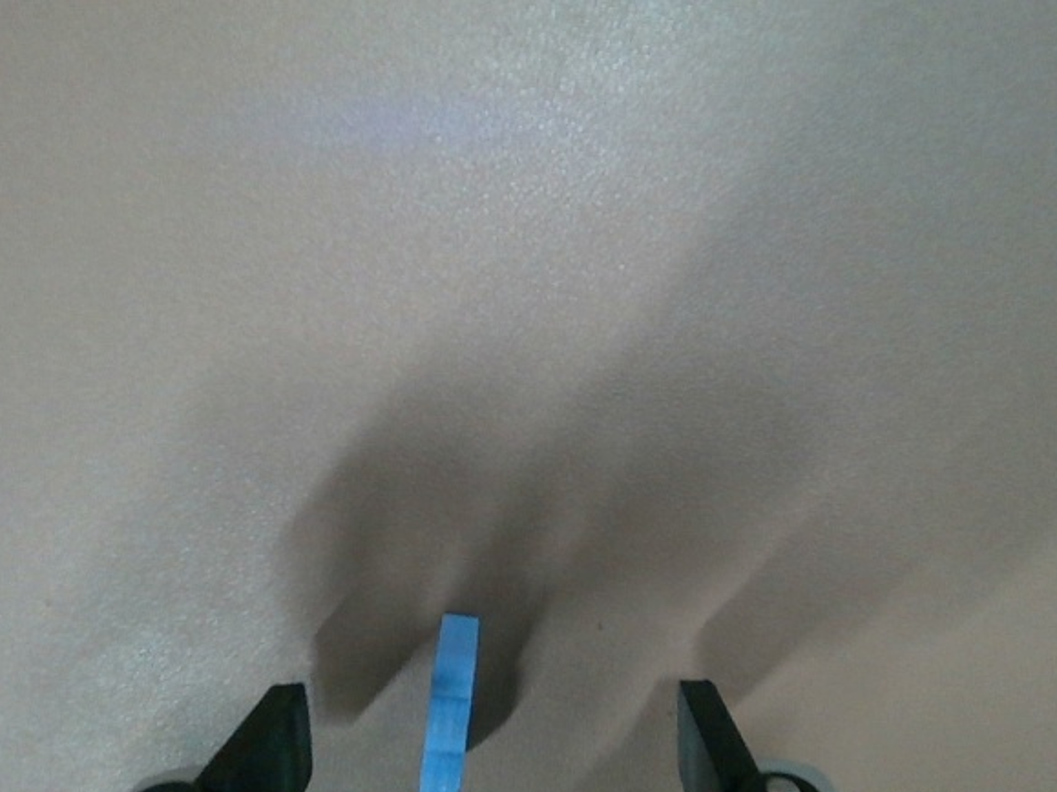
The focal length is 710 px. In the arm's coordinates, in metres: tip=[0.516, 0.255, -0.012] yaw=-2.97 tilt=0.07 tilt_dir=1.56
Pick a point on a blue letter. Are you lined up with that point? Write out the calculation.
Blue letter: at (448, 739)
Going straight down, the gripper lands at: (494, 697)
Offset right in the picture ≈ -0.008 m
Offset up in the picture ≈ 0.006 m, after correcting for the viewing angle (in raw pixels, the point is below the landing spot)
Picture right, in the arm's axes = (cos(yaw), sin(yaw)) = (cos(-2.97), sin(-2.97)) = (-0.985, -0.171)
Picture up, in the arm's axes = (-sin(yaw), cos(yaw)) = (0.171, -0.985)
Move = offset right · picture right + offset up · picture up = -0.008 · (-0.985, -0.171) + 0.006 · (0.171, -0.985) = (0.009, -0.005) m
New position = tip + move = (0.516, 0.255) + (0.009, -0.005) = (0.525, 0.250) m
Length of the move = √(0.009² + (-0.005)²) = 0.010 m
Lined up (within 0.02 m)? 0.010 < 0.02, so yes
